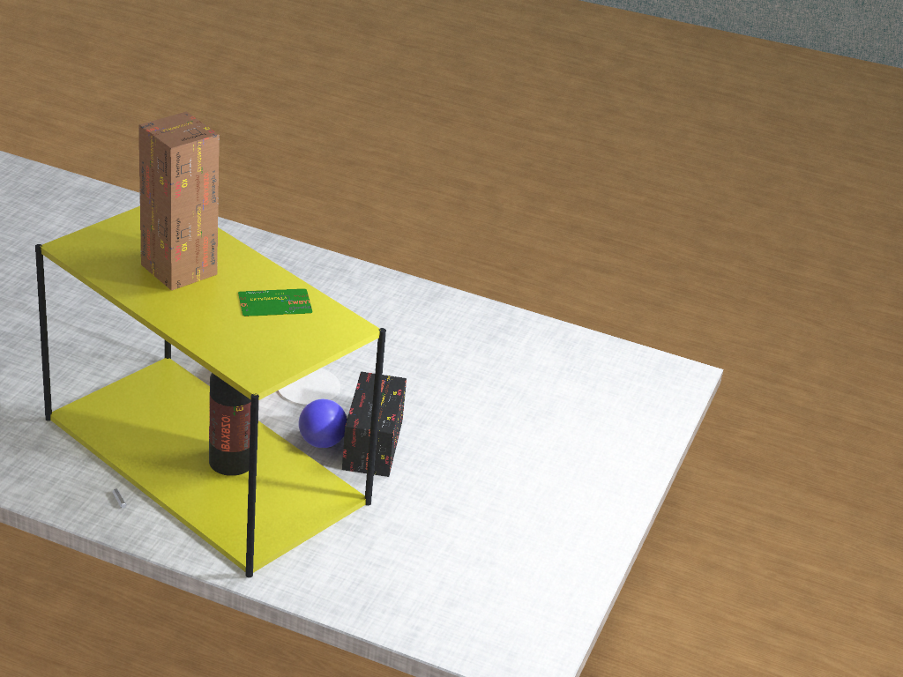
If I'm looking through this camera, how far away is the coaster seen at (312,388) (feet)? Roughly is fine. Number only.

8

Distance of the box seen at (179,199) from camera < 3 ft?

no

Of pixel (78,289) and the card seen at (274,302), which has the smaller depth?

card seen at (274,302)

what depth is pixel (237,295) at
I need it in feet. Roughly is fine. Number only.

7

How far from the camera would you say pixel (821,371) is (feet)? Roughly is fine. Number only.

13

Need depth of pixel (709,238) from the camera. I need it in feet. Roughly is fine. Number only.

14

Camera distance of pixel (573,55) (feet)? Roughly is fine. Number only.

17

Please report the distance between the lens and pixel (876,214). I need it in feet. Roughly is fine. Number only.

15

